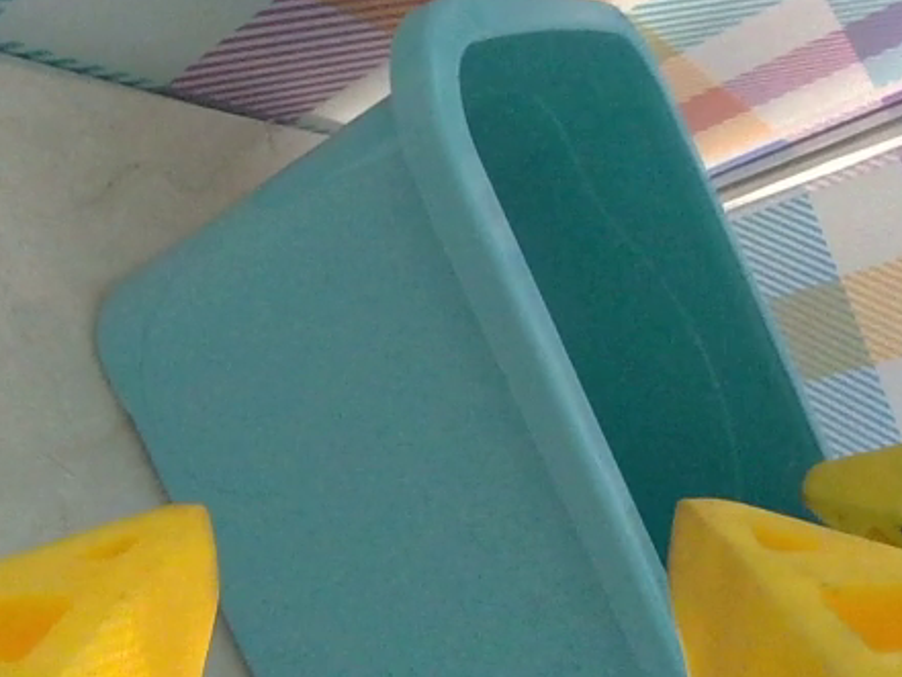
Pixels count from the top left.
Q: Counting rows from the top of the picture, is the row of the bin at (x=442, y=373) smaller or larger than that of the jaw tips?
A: The row number is smaller for the bin at (x=442, y=373).
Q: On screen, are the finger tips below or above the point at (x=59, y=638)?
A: The finger tips appear above the point at (x=59, y=638) in the photo.
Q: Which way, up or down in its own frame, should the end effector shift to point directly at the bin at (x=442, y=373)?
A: It's down in the gripper's frame.
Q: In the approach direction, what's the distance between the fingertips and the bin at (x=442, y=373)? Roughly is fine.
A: 10 centimetres from the fingertips.
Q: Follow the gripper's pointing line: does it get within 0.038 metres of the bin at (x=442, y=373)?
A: no
